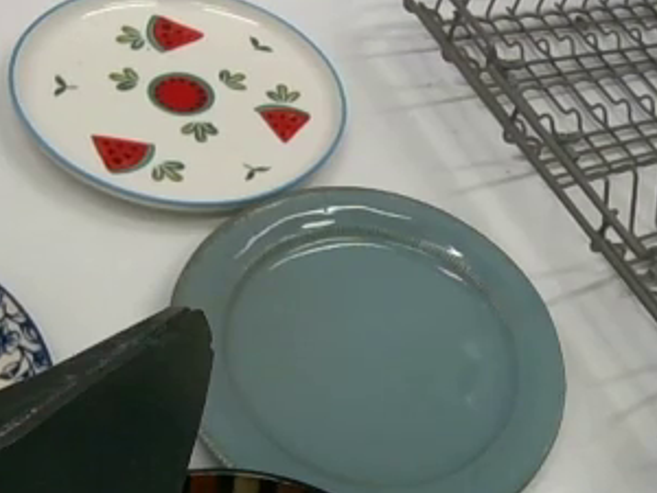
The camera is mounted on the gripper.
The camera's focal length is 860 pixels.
Hey, which is nearer the camera, the point at (500, 176) or the point at (125, 191)? Reply in plain English.
=> Between the point at (500, 176) and the point at (125, 191), the lens is nearest to the point at (125, 191).
Tell me if the point at (303, 18) is farther away than the point at (493, 277). Write 1 for yes and 0 for no.
=> 1
Say how far the point at (493, 277) is from the point at (99, 9). [cm] Round it. Reply in plain English.
=> The distance of the point at (493, 277) from the point at (99, 9) is about 33 cm.
Give an estimate of the distance between the point at (627, 204) and the point at (125, 191). [cm] Round it. Reply in plain English.
=> The direct distance between the point at (627, 204) and the point at (125, 191) works out to 35 cm.
What distance is the point at (128, 60) from the camera at? [cm] Round it. Reply in plain English.
=> In this image, the depth of the point at (128, 60) is roughly 59 cm.
Give me the range from the camera to the point at (627, 204). [cm] Round it. Reply in plain English.
=> In this image, the depth of the point at (627, 204) is roughly 62 cm.
Range to the point at (99, 9)? [cm] Round it. Reply in plain English.
=> The camera is separated from the point at (99, 9) by 61 cm.
What is the true 3D distance from the point at (500, 176) to the point at (128, 60)? [cm] Round it. Reply in plain English.
=> Measured in 3D, the distance from the point at (500, 176) to the point at (128, 60) is 26 cm.
